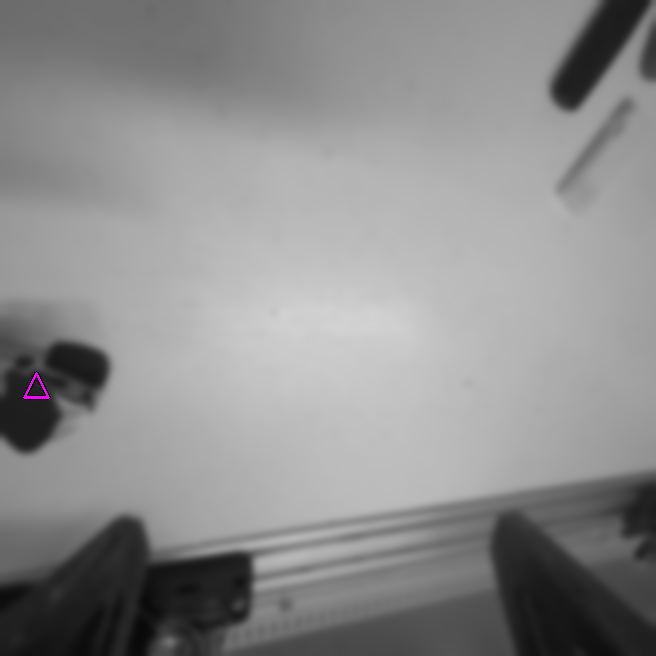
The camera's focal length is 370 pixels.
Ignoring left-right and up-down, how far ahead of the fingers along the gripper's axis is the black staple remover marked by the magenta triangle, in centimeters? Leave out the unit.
5.6
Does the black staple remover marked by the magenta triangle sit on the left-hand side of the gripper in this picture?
Yes.
